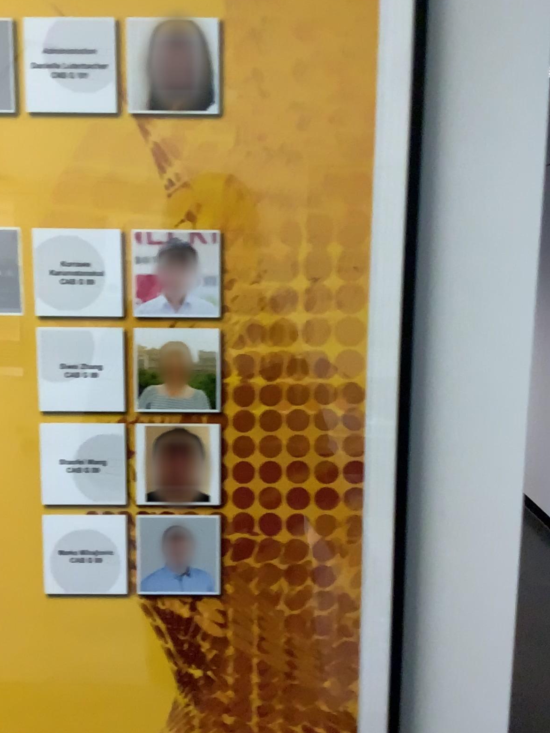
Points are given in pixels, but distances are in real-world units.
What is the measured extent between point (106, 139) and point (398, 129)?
0.25m

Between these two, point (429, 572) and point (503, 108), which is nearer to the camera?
point (503, 108)

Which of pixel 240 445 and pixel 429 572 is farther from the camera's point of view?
pixel 429 572

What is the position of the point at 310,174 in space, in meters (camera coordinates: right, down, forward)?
(0.03, -0.16, 0.63)

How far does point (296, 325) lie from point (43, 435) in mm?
246

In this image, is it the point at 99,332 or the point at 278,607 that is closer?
the point at 99,332

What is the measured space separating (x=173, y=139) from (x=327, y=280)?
18cm

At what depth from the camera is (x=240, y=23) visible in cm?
61

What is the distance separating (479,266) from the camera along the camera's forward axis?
67 centimetres

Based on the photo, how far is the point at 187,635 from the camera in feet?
2.28

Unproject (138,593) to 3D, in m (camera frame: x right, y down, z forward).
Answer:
(-0.13, 0.21, 0.69)

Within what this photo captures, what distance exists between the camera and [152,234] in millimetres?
637

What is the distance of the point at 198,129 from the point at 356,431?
30 centimetres

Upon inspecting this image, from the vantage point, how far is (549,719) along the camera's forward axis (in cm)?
272

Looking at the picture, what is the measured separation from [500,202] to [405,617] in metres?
0.40

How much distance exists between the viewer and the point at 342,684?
709mm

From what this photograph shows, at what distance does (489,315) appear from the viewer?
0.67 m

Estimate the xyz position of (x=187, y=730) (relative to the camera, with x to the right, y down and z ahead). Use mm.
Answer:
(-83, 344, 711)

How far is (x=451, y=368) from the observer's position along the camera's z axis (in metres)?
0.68

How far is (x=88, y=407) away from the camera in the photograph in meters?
0.66

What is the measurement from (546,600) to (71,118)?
3446mm
